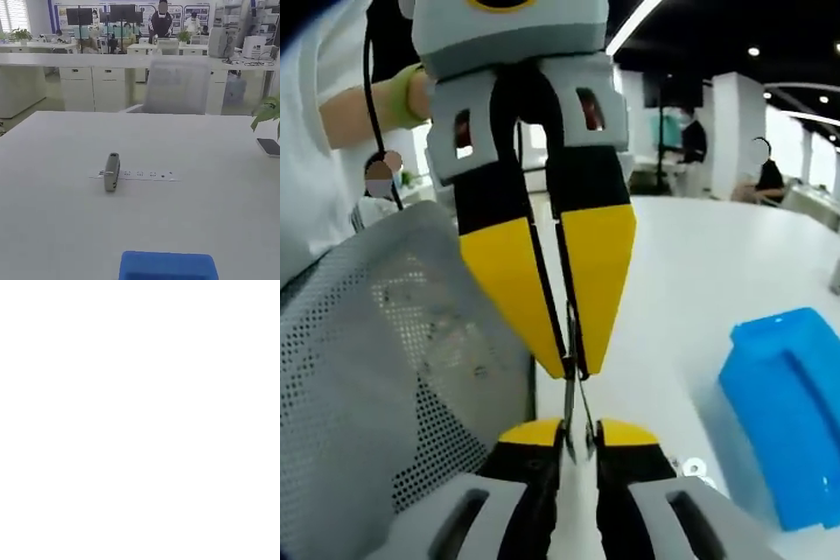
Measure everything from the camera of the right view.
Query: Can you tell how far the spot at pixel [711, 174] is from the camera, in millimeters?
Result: approximately 3387mm
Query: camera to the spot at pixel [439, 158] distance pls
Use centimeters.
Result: approximately 7.1cm
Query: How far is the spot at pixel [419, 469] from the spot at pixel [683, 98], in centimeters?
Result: approximately 203.7cm
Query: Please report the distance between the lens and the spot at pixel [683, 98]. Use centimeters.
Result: approximately 123.3cm
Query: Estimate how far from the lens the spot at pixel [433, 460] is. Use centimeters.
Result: approximately 11.6cm
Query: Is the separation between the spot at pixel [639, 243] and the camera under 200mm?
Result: nope
